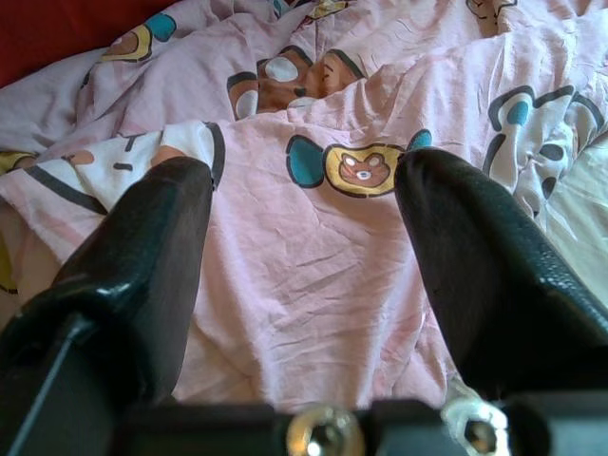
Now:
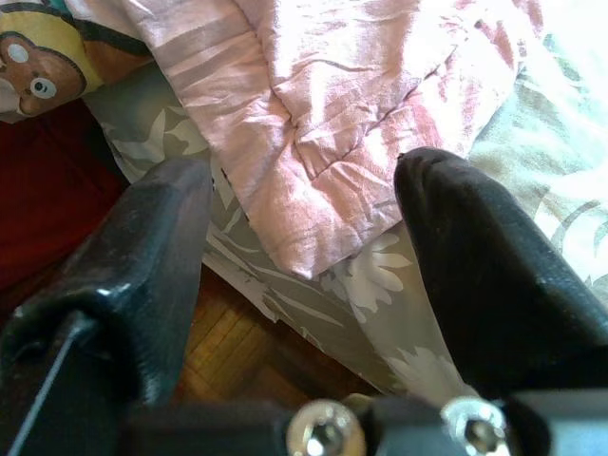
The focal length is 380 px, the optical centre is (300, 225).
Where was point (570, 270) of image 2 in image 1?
on the gripper
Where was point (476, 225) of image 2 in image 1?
on the gripper
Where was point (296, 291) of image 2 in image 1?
out of view
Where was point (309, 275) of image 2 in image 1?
out of view
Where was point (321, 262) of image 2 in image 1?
out of view
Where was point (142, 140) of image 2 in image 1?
hidden
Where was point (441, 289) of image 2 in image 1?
on the gripper
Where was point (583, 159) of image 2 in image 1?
out of view
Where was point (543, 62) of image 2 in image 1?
hidden
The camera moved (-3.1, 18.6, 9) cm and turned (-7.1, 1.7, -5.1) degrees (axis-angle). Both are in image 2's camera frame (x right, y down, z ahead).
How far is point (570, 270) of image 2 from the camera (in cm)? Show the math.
Match in image 1: it moves with the camera, so can't triangulate
Depth ≈ 5.7 cm
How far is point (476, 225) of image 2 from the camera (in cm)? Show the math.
Match in image 1: it moves with the camera, so can't triangulate
Depth ≈ 6.4 cm
